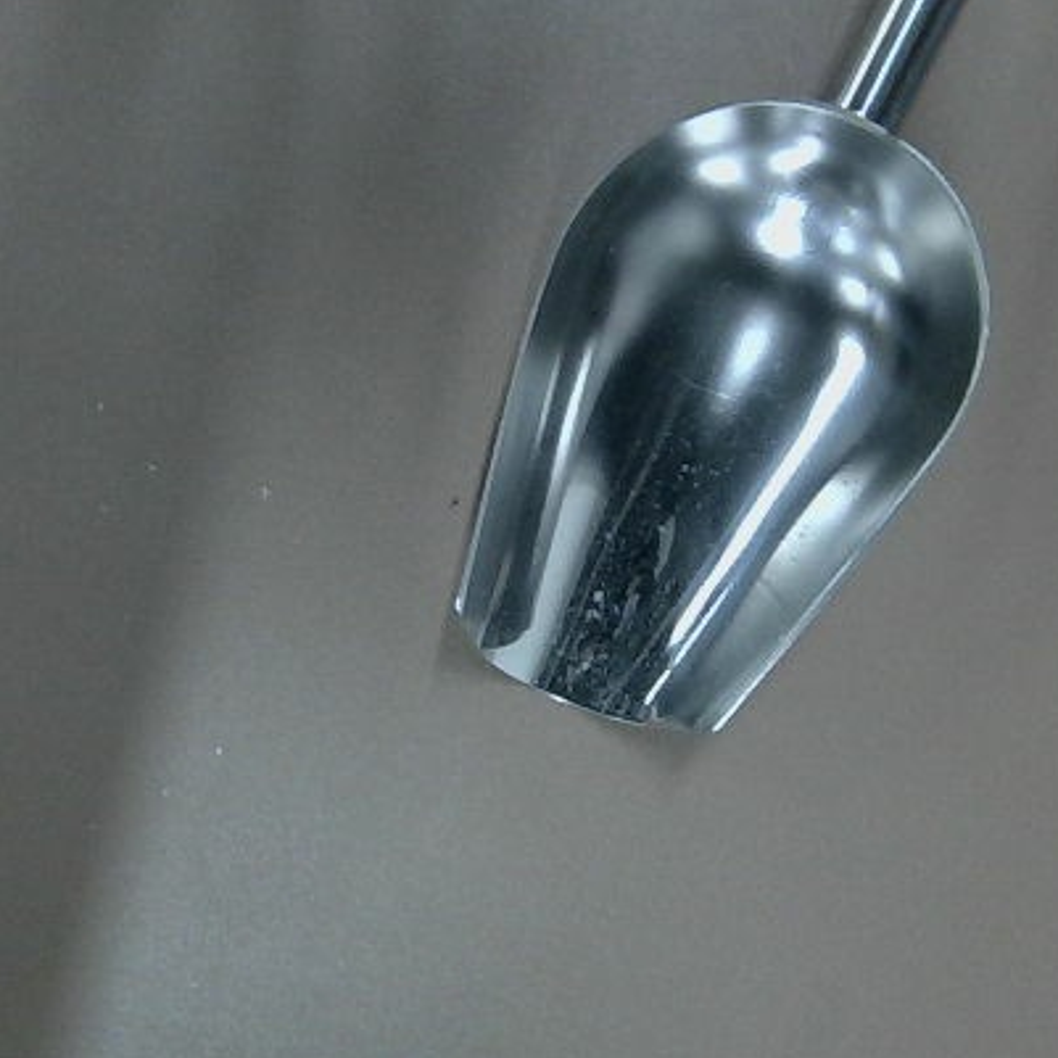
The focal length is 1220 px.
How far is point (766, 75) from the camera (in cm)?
30.0
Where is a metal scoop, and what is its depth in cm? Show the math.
Position in the image: (747, 365)
Edge pixels: (612, 715), (886, 1)
Apparent size = sqrt((886 - 612)^2 + (715 - 1)^2) = 765 px
Real size: about 17.2 cm
Depth = focal length * real size / apparent size = 1220 * 17.2 / 765 = 27.4 cm
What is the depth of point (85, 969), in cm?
29.7
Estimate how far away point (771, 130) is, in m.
0.256
